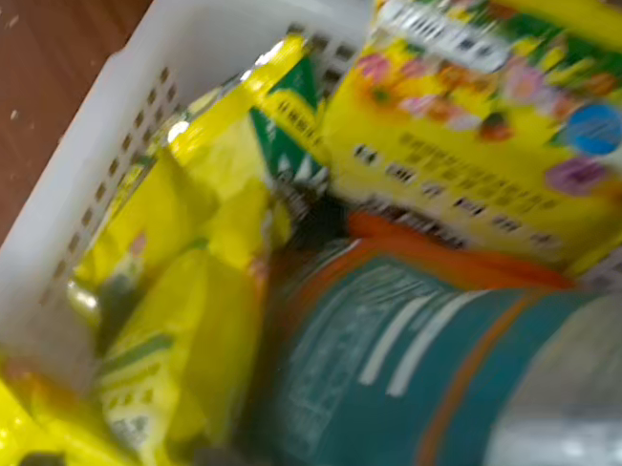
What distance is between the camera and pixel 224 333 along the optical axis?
0.705 ft

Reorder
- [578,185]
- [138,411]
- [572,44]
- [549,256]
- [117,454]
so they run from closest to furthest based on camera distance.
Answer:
[117,454]
[138,411]
[572,44]
[578,185]
[549,256]

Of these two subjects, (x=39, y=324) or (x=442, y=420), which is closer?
(x=442, y=420)

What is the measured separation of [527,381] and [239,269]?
0.09m

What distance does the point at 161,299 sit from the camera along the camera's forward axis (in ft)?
0.72

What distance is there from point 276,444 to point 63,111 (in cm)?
20.7

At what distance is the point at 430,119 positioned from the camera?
0.24 metres

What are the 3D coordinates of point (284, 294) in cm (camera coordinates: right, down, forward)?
(-1.2, 2.1, 26.5)

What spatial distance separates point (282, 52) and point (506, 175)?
0.09 meters

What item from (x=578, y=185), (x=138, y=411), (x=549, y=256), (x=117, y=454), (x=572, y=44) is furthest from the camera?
(x=549, y=256)

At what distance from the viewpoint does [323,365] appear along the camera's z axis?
224mm

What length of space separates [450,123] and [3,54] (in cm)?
24.4

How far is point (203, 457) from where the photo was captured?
0.313 ft

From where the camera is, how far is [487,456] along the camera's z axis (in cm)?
17.9

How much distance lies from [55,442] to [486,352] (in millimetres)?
113

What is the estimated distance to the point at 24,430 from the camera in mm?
148

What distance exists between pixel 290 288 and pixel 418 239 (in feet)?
0.19

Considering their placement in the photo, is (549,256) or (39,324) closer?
(39,324)

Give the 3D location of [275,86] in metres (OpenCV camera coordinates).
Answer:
(-0.014, -0.054, 0.260)

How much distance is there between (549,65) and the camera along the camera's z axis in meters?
0.21

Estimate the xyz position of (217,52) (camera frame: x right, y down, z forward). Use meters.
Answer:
(-0.038, -0.071, 0.270)

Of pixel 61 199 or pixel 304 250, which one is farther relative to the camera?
pixel 304 250

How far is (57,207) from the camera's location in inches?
8.63
